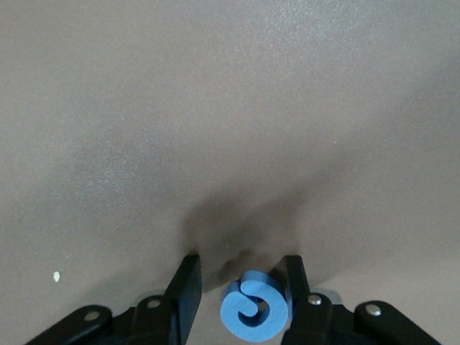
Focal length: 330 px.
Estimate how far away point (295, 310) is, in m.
0.111
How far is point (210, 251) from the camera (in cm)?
15.4
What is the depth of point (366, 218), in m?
0.152
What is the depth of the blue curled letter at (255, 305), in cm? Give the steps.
True size: about 3.2 cm
Opposite edges: (231, 331), (278, 283)
Size in the image = sqrt((278 - 231)^2 + (331 - 283)^2) = 67 px
Depth = focal length * true size / size in the image = 330 * 3.2 / 67 = 15.8 cm
